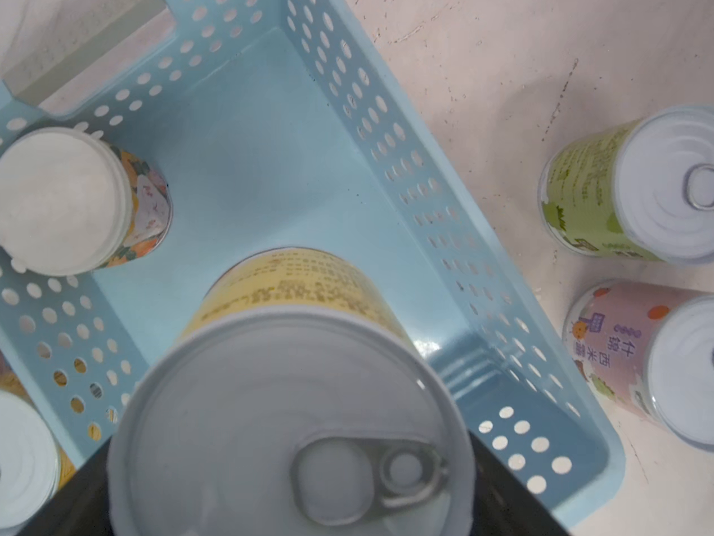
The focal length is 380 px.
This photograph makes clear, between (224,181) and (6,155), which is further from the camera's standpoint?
(224,181)

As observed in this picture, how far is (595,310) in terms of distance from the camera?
262 millimetres

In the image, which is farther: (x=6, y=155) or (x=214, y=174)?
(x=214, y=174)

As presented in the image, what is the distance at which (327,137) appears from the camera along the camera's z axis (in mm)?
242

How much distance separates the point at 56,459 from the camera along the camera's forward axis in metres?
0.18

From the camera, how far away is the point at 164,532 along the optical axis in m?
0.08

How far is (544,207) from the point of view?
0.27m

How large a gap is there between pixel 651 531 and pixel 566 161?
239 mm

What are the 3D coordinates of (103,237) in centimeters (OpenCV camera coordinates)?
(-12.0, -1.4, 16.3)

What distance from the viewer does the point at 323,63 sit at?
0.683 feet

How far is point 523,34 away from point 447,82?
0.06 m

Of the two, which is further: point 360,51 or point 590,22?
point 590,22

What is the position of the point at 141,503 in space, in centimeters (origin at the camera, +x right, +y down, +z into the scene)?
(-4.5, 4.6, 7.7)

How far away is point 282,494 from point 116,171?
0.503 feet

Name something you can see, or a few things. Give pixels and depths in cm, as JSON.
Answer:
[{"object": "pink-labelled tin", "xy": [683, 366], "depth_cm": 22.4}, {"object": "green-labelled tin", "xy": [654, 186], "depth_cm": 21.4}, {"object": "floral-labelled tin", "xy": [58, 203], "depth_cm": 15.6}]

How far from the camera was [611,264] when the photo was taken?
28.1 cm

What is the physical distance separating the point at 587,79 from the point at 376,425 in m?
0.28

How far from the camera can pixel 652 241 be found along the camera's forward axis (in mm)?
216
